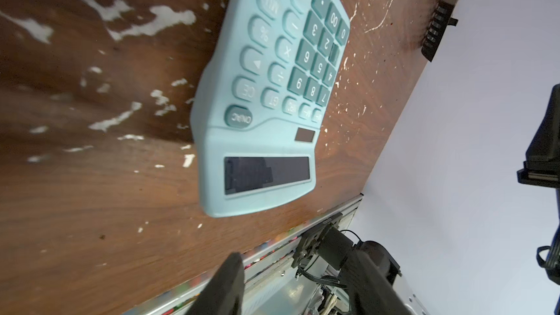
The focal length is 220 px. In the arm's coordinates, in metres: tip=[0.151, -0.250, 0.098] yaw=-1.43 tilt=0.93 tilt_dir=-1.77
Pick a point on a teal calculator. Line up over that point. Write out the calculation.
Teal calculator: at (268, 79)
Going straight down, the gripper lands at: (231, 207)
Error right in the picture: about 0.049 m
Error up in the picture: about 0.042 m
Picture right, in the arm's axes = (cos(yaw), sin(yaw)) = (cos(-1.43), sin(-1.43)) = (0.140, -0.990)
Picture up, in the arm's axes = (-sin(yaw), cos(yaw)) = (0.990, 0.140)
Move = error right * picture right + error up * picture up = 0.049 * (0.140, -0.990) + 0.042 * (0.990, 0.140) = (0.048, -0.043) m
New position = tip + move = (0.151, -0.250) + (0.048, -0.043) = (0.199, -0.293) m
Length of the move = sqrt(0.048^2 + (-0.043)^2) = 0.064 m
Lined up to begin with (within 0.02 m)? 0.064 >= 0.02, so no
